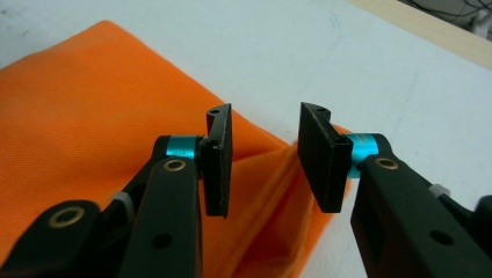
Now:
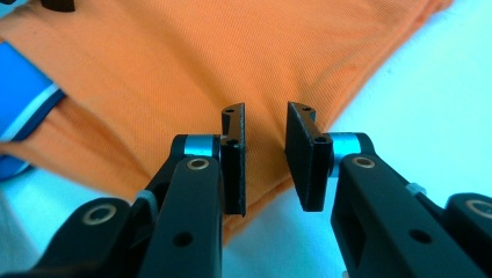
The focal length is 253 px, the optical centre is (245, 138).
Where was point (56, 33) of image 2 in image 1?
out of view
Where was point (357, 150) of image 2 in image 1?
on the gripper
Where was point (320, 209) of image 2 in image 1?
on the gripper
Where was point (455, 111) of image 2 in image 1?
out of view
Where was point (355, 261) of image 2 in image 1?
on the gripper
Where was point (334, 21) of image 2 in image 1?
out of view
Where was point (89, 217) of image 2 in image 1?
on the gripper
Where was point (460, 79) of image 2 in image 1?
out of view
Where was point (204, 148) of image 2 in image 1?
moved
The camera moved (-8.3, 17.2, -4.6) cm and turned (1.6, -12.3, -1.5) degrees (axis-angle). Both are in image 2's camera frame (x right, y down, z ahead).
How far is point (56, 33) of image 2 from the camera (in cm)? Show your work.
Same point in image 1: out of view, so can't triangulate
Estimated depth ≈ 13.1 cm
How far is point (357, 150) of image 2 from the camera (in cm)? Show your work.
Same point in image 1: it moves with the camera, so can't triangulate
Estimated depth ≈ 7.9 cm
